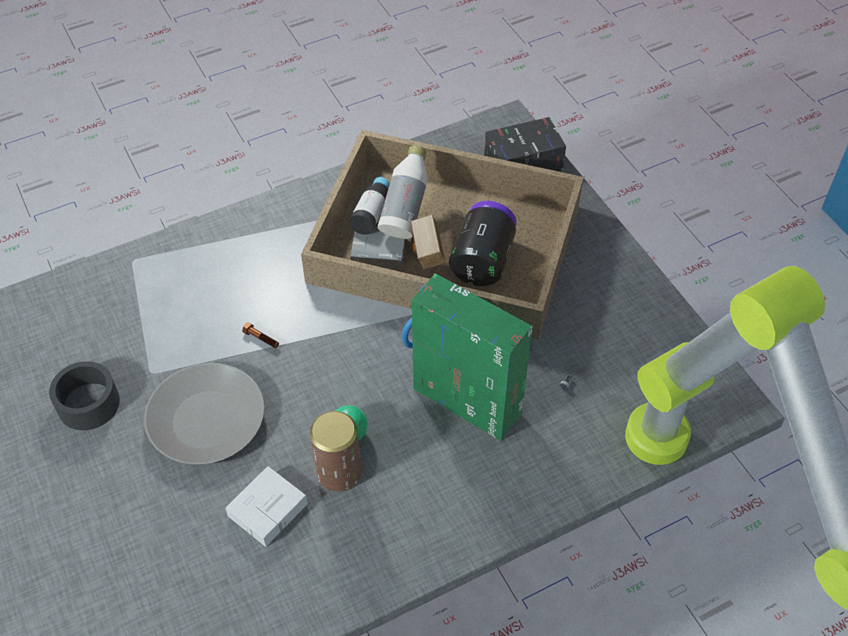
How far is the block seen at [427, 242] located from point [659, 446] (meters)? Tell me briefly.
It's about 0.49 meters.
How far into the scene is the bottle seen at [405, 195], counting from the camera (meters)? Tell me briefly.
1.82 meters from the camera.
How far off is the block seen at [427, 242] from whoever took this picture (meters)? Tell me briefly.
The block seen at [427, 242] sits about 1.79 meters away.
